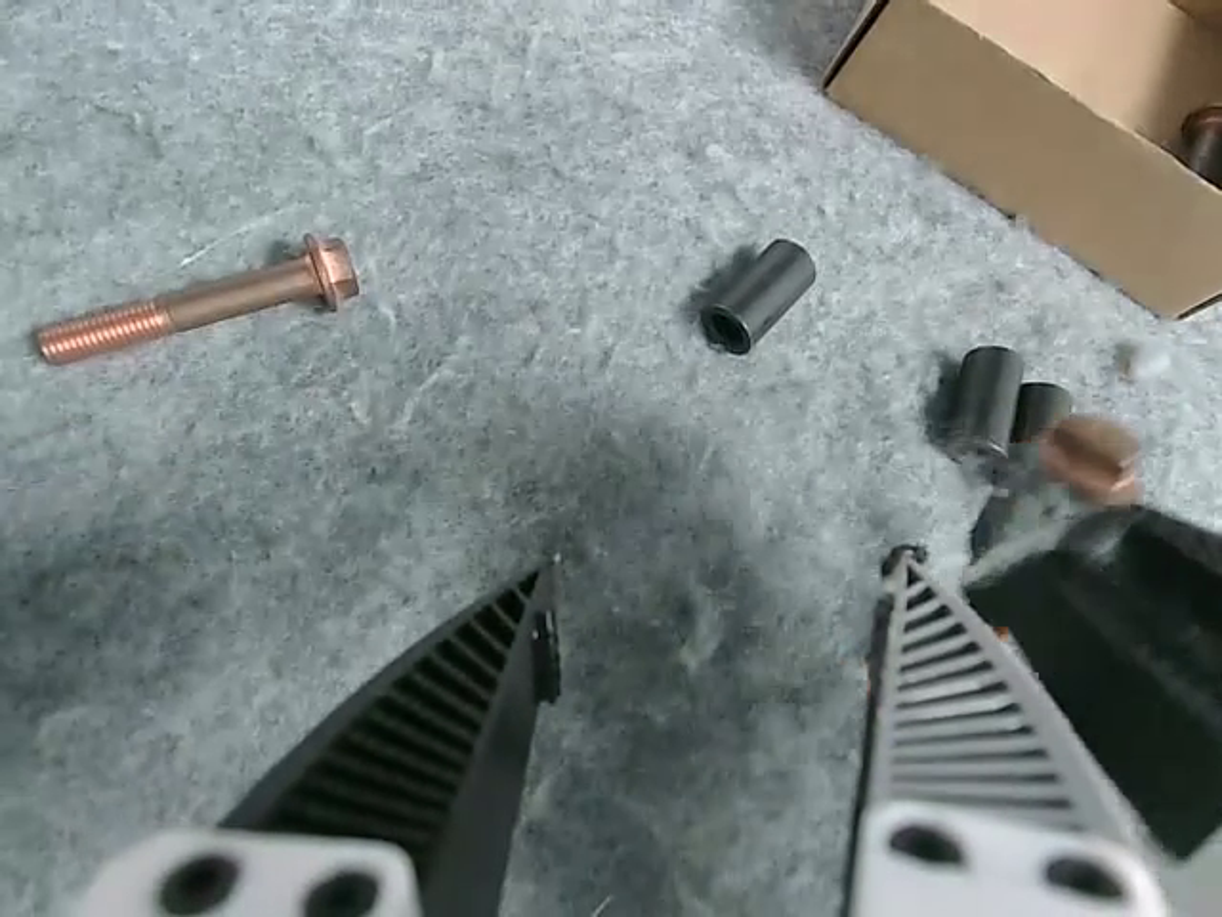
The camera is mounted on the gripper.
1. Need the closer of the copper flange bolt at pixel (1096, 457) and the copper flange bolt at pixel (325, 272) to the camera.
copper flange bolt at pixel (1096, 457)
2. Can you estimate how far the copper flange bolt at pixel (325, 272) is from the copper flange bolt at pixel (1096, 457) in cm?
17.6
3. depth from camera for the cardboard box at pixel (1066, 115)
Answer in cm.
25.6
